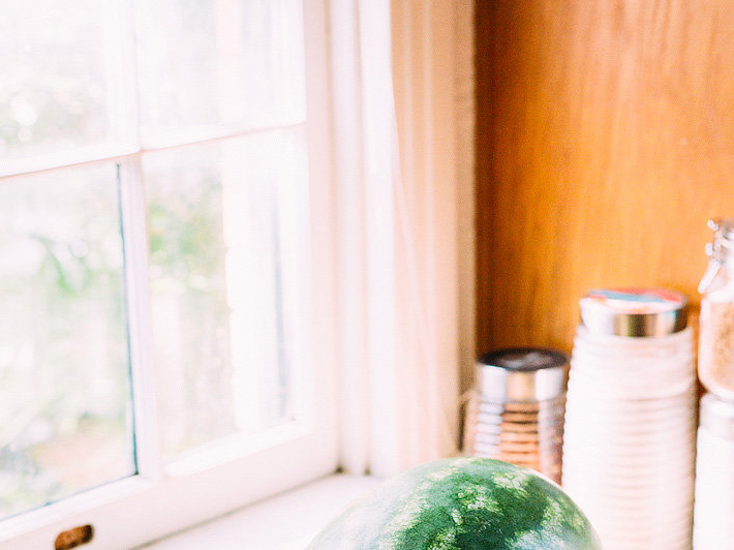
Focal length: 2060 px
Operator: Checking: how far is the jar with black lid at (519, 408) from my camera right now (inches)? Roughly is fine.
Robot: 73
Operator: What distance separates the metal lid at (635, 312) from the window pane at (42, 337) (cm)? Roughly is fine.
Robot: 50
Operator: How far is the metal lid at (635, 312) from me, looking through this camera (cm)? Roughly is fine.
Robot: 176
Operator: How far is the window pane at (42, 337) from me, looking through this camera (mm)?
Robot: 1721
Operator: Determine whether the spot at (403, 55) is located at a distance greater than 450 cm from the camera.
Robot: Nope.
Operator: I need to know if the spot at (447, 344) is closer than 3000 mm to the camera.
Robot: Yep.
